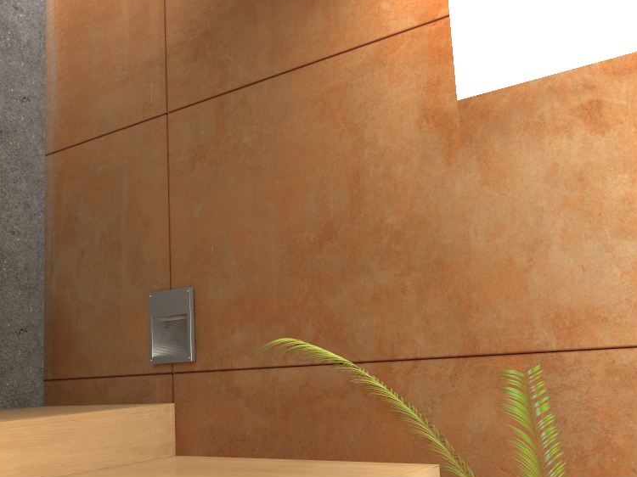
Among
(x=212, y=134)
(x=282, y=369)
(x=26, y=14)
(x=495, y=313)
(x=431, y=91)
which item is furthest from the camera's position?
(x=26, y=14)

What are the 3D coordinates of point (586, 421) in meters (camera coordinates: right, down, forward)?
(0.65, 0.45, 1.81)

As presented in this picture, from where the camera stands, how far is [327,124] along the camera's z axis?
2394 mm

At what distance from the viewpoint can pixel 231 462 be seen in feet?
7.76

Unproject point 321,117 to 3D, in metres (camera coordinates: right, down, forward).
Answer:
(0.01, -0.39, 2.41)

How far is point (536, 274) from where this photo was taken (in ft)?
6.32

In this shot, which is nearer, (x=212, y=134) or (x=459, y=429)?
(x=459, y=429)

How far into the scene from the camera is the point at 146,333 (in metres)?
2.83

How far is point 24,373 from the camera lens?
3132mm

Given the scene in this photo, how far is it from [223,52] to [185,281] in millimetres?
836

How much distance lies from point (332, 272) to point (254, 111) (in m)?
0.66

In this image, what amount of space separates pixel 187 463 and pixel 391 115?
127 cm

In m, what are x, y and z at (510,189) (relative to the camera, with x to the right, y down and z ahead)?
(0.51, -0.13, 1.99)

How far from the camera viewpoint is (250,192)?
2.57 m

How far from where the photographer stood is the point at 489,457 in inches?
77.1

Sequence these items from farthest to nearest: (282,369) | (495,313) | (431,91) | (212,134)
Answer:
1. (212,134)
2. (282,369)
3. (431,91)
4. (495,313)

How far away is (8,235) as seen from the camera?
3.16 meters

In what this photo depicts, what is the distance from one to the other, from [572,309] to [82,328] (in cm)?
200

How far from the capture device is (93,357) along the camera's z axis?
3009mm

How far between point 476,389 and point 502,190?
535 mm

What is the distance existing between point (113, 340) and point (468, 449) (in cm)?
153

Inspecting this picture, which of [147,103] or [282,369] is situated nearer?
[282,369]

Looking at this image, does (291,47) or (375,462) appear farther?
(291,47)
